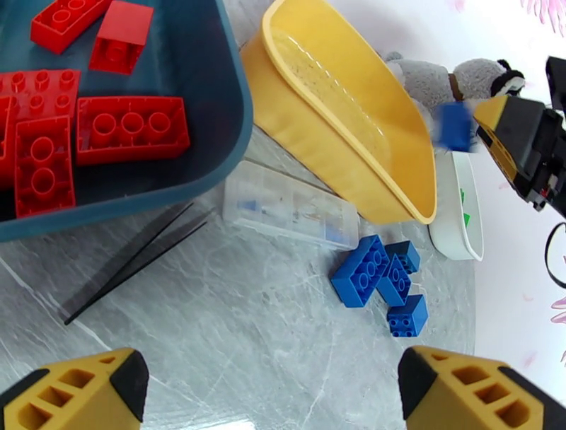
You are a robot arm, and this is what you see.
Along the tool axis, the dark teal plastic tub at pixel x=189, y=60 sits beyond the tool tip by 12.7 cm.
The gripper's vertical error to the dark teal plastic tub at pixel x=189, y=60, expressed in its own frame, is 10.0 cm up.
